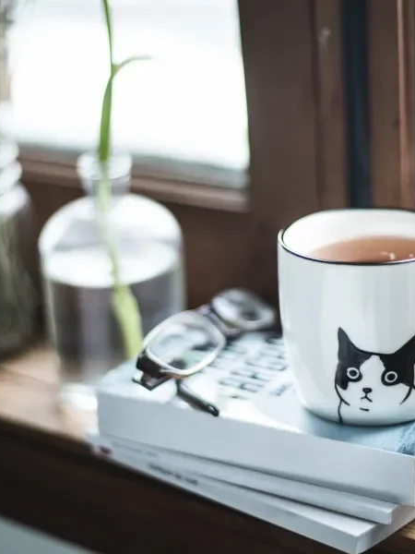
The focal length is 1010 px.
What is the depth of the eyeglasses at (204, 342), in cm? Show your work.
Opposite edges: (243, 288), (177, 395)
Physical size: about 9.0 cm
Apparent size = sqrt((243 - 177)^2 + (395 - 288)^2) = 126 px
Depth = focal length * physical size / apparent size = 1010 * 9.0 / 126 = 72.1 cm
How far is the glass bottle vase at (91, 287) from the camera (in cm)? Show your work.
Opposite edges: (125, 153), (83, 407)
Physical size: about 20.7 cm
Apparent size = sqrt((125 - 83)^2 + (407 - 153)^2) = 257 px
Depth = focal length * physical size / apparent size = 1010 * 20.7 / 257 = 81.4 cm
